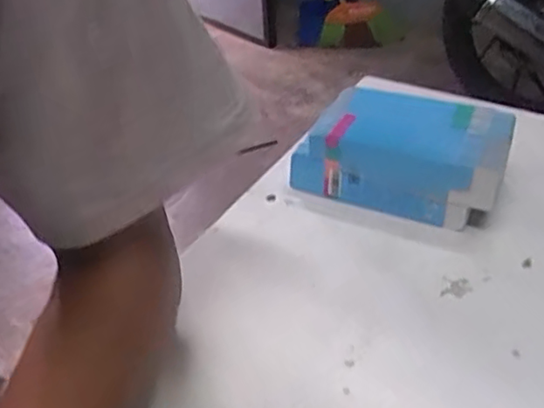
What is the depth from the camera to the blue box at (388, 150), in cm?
52.4
